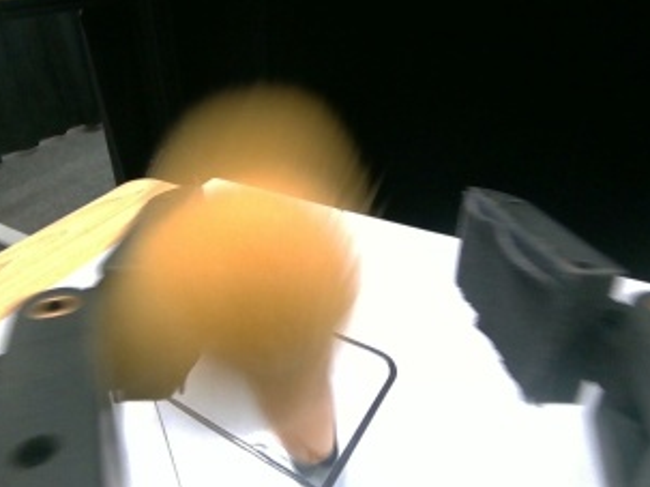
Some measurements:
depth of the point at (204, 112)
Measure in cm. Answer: 129 cm
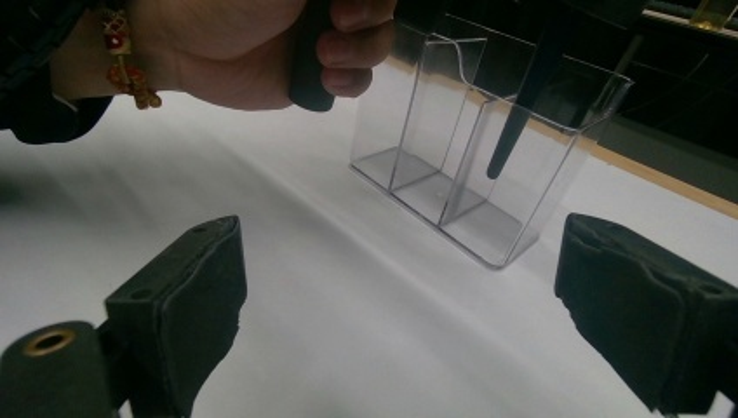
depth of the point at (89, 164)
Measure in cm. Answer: 22 cm
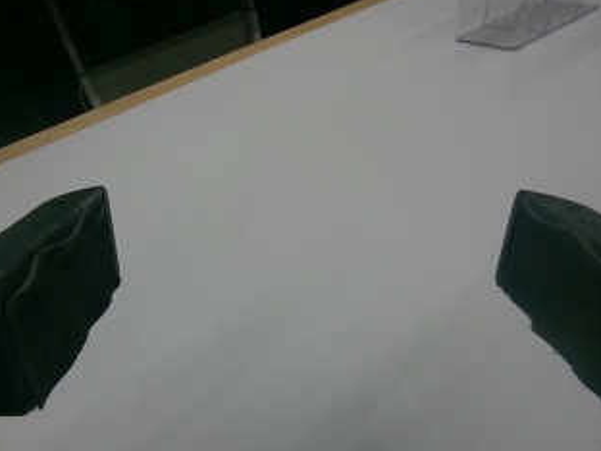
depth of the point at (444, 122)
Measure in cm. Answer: 28 cm
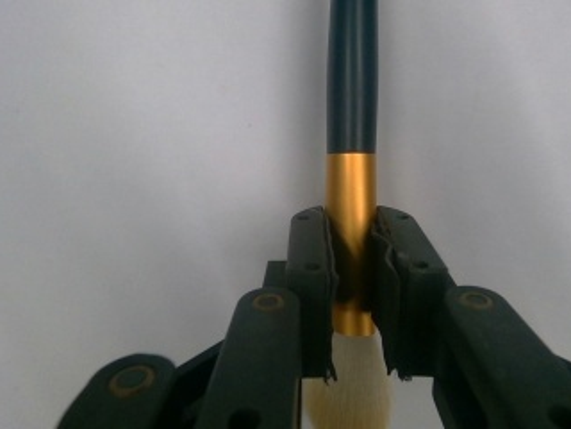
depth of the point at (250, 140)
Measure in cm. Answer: 12 cm
